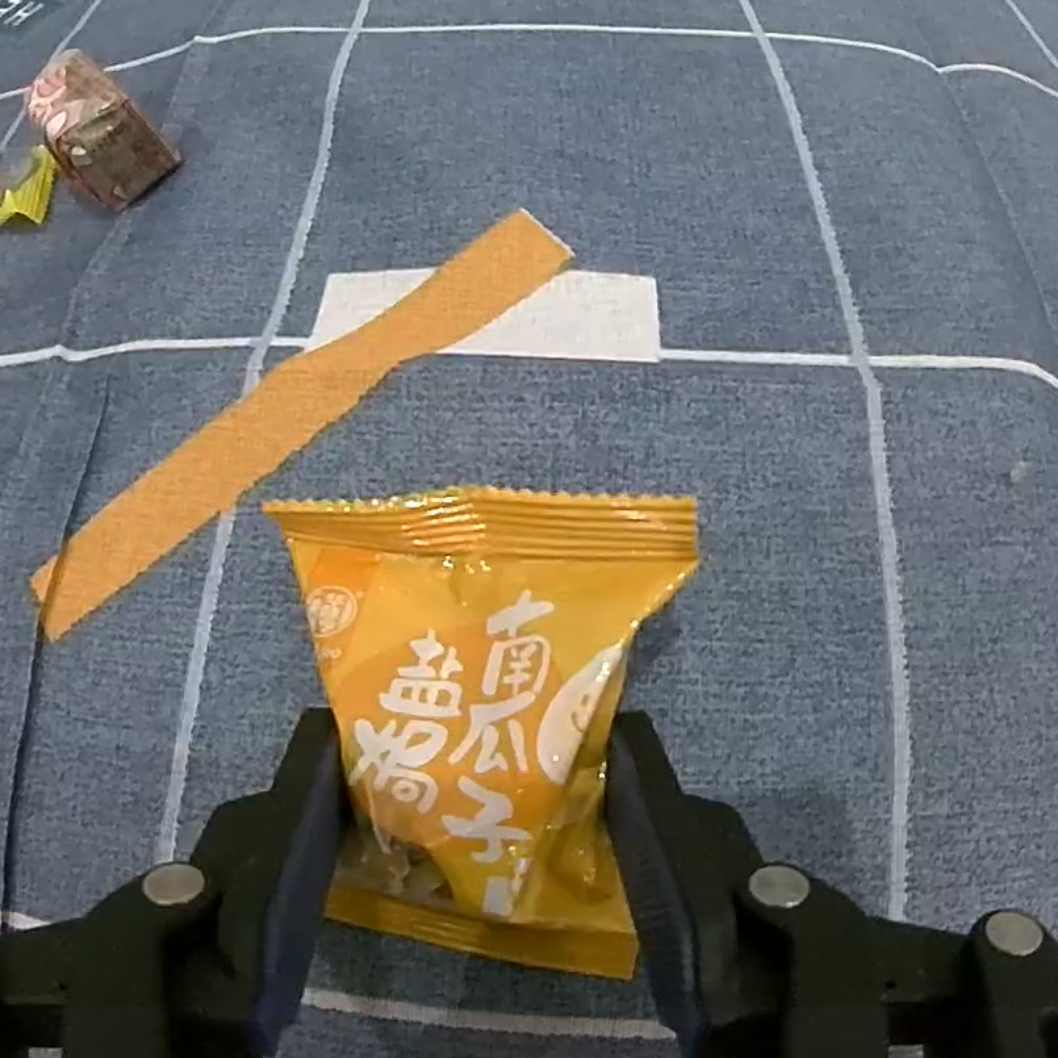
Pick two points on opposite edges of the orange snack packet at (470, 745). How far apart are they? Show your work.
Physical size ≈ 6.1 cm
Opposite edges: (461, 913), (484, 488)
Size in pixels = √((484 - 461)² + (913 - 488)²) = 426 px
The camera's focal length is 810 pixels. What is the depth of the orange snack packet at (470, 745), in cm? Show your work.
Distance from the camera = focal length · physical size / size in pixels = 810 · 6.1 / 426 = 11.6 cm
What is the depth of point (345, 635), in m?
0.120
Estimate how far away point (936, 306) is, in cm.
15.5
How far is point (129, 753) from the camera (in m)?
0.135
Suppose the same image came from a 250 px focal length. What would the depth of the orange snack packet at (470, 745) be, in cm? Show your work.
Distance from the camera = focal length · physical size / size in pixels = 250 · 6.1 / 426 = 3.6 cm
